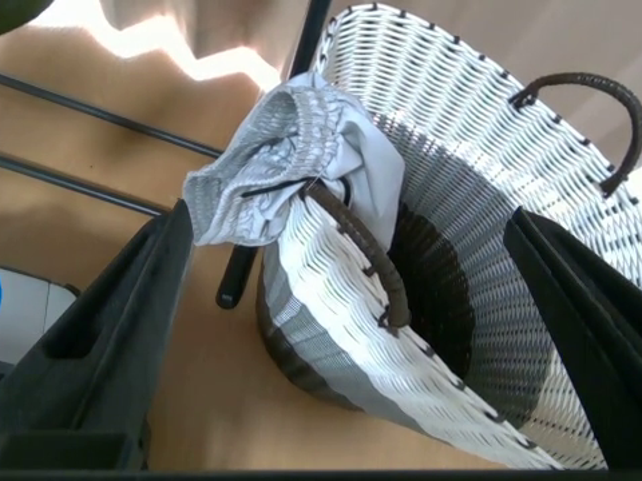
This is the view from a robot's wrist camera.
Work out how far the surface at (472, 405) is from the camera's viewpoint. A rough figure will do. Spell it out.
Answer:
Thirty-three centimetres
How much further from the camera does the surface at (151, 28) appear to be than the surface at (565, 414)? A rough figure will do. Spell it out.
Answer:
Thirty-eight centimetres
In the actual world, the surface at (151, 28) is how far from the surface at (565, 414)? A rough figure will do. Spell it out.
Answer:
Ninety-one centimetres
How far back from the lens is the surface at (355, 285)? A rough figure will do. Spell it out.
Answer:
Thirty-seven centimetres
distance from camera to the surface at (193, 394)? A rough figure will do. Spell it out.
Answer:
Sixty-eight centimetres
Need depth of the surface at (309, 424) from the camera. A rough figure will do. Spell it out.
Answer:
Seventy centimetres
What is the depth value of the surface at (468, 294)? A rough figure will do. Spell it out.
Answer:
Sixty-seven centimetres
